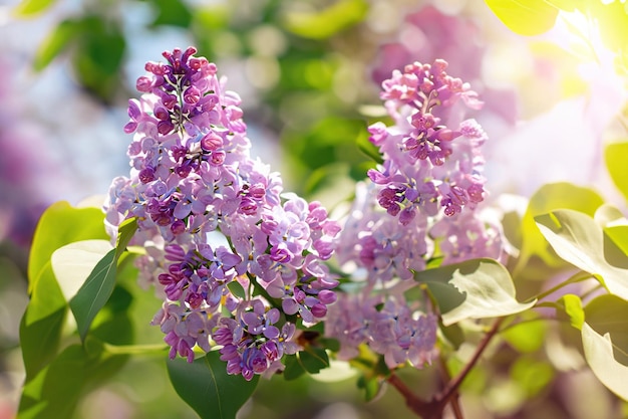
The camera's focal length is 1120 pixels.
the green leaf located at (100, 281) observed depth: 46.7 centimeters
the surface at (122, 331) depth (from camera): 61.2 centimeters
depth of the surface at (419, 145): 48.3 centimeters
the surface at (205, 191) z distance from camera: 46.2 centimeters
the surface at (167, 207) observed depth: 45.8 centimeters
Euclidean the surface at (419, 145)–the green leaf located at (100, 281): 14.7 centimeters
